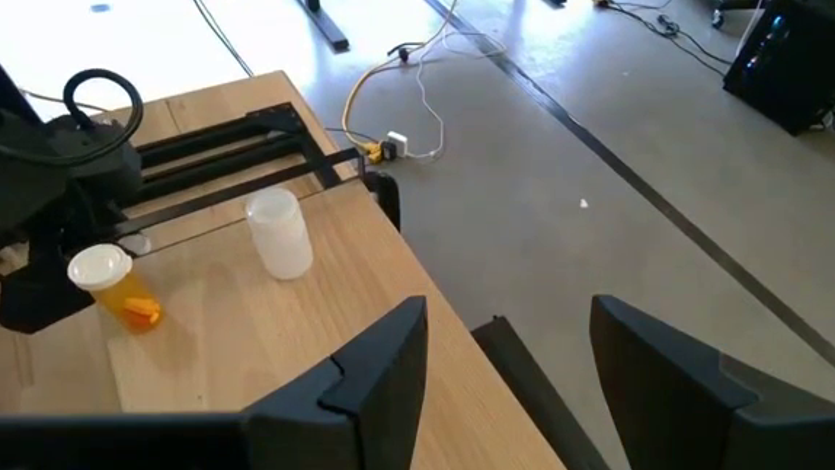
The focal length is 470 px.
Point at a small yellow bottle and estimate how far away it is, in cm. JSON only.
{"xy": [102, 274], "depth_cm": 25.2}
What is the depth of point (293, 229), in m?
0.301
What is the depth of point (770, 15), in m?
2.243
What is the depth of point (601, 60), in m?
2.510
